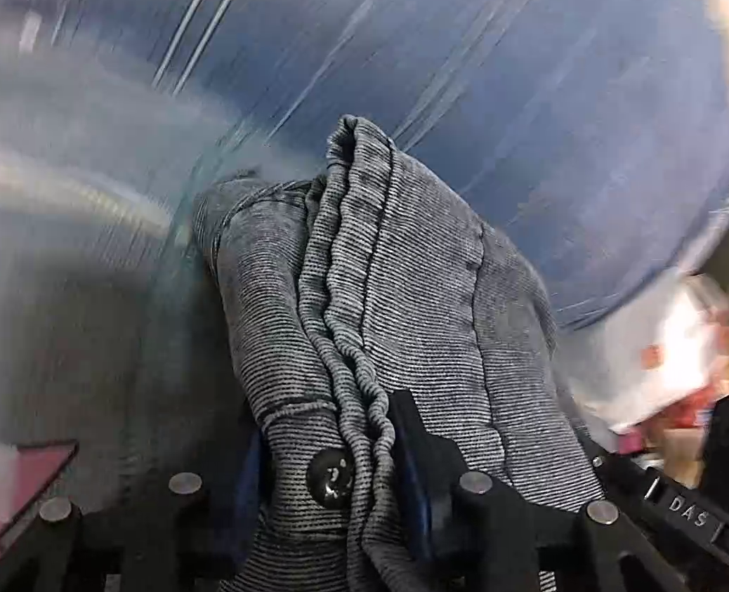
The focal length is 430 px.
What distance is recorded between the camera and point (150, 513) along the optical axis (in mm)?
65

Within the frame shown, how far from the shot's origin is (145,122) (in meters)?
0.189

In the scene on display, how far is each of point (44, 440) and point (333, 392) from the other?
0.095 meters

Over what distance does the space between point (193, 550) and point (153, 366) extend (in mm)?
99

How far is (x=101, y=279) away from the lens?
0.143 meters

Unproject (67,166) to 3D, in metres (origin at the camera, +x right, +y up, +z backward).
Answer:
(-0.127, 0.056, -0.148)

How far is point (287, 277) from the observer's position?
129mm

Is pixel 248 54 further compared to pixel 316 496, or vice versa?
pixel 248 54

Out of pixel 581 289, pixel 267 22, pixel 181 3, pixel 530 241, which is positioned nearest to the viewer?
pixel 181 3

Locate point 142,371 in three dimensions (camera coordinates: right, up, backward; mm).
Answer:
(-81, -28, -141)

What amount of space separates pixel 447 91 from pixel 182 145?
0.568ft

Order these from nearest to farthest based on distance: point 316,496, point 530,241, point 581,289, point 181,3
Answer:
point 316,496, point 181,3, point 530,241, point 581,289

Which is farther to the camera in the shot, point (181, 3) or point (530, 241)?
point (530, 241)

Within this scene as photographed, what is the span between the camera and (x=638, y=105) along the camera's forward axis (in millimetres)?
322

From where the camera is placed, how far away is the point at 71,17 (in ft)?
0.497

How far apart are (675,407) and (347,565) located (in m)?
0.798

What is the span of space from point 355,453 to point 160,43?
22.2cm

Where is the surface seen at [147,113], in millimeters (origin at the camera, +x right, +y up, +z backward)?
(-113, 97, -192)

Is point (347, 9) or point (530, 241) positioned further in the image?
point (530, 241)

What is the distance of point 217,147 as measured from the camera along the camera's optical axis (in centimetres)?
22.1

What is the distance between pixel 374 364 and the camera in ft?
0.392

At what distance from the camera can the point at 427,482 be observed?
0.273ft

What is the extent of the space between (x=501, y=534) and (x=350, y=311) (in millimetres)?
76
